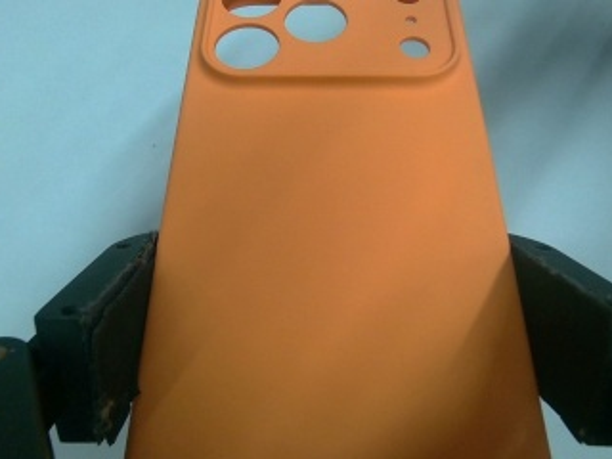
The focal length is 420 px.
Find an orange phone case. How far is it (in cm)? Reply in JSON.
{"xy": [335, 349], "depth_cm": 6.7}
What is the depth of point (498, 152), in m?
0.176
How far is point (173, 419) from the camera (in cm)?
6.4
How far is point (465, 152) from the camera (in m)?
0.083
